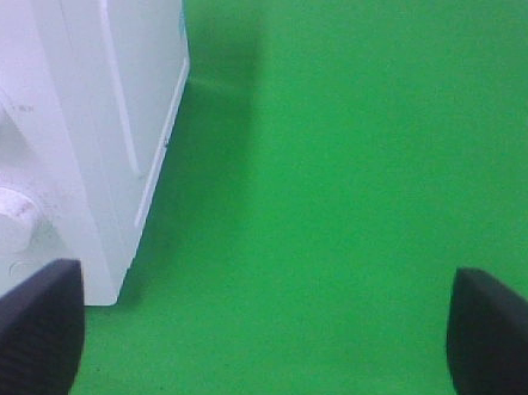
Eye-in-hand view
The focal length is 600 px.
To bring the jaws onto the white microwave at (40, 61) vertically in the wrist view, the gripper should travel 1.2 cm up.
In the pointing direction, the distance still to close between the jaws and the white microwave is 17.0 cm.
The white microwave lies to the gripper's left.
